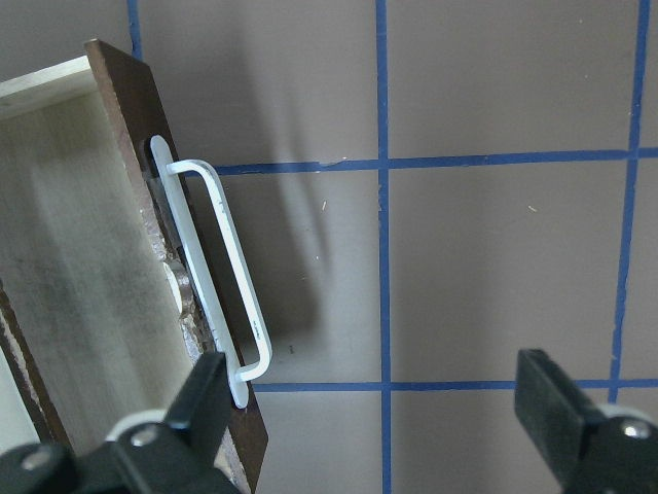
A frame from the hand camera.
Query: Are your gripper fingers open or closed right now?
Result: Open, spread wide apart.
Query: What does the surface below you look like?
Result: It is a flat grey surface marked with a grid of blue lines.
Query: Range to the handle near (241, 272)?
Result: 33.8 cm
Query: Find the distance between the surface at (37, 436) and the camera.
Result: 38.4 cm
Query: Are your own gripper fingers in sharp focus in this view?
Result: No, they look blurry.
